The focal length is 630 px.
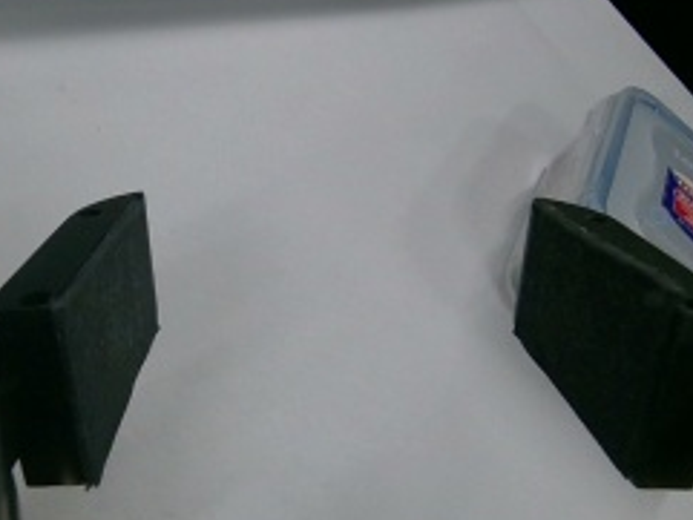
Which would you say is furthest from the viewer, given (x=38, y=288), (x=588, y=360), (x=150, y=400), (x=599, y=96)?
(x=599, y=96)

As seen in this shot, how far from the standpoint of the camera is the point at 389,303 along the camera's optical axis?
0.21 m

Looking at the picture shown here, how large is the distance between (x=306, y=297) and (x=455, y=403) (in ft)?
0.19

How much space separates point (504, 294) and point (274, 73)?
122 mm

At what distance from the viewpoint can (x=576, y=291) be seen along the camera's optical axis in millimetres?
100

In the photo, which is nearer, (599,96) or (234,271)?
(234,271)

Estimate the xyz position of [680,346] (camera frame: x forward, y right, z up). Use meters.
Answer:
(0.080, 0.041, -0.011)

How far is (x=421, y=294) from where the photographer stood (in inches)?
8.56

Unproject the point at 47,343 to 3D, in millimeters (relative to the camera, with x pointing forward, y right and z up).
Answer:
(70, -35, -10)

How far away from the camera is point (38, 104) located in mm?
173

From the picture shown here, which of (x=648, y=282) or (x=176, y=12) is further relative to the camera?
(x=176, y=12)

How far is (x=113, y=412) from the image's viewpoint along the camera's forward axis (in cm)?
8.6

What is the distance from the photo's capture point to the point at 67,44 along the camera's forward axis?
7.50 inches

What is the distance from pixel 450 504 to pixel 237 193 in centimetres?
11.2

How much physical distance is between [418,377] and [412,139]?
110 millimetres

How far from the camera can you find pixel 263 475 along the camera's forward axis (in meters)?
0.15

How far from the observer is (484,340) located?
223 mm

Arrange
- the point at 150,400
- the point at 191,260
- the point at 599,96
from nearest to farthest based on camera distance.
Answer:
the point at 150,400 → the point at 191,260 → the point at 599,96

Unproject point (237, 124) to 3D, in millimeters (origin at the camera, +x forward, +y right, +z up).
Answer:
(213, -38, 47)

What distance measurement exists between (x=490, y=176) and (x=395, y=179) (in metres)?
0.06

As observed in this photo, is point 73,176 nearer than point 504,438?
Yes

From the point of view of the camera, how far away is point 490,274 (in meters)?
0.24
